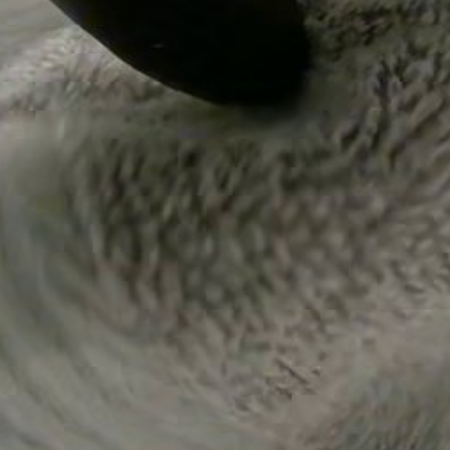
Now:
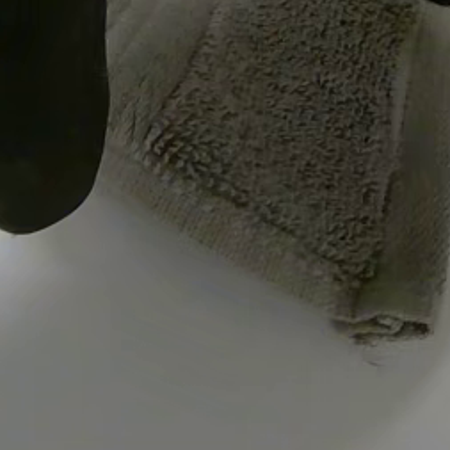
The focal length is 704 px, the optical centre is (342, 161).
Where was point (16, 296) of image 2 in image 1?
out of view
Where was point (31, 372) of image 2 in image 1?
out of view
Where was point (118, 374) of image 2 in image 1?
out of view
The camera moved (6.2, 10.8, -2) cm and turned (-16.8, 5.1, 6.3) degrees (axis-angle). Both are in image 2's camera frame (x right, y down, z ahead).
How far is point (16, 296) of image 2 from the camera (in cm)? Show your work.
Match in image 1: out of view, so can't triangulate
Estimated depth ≈ 21.4 cm
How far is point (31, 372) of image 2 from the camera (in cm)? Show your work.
Match in image 1: out of view, so can't triangulate
Estimated depth ≈ 20.6 cm
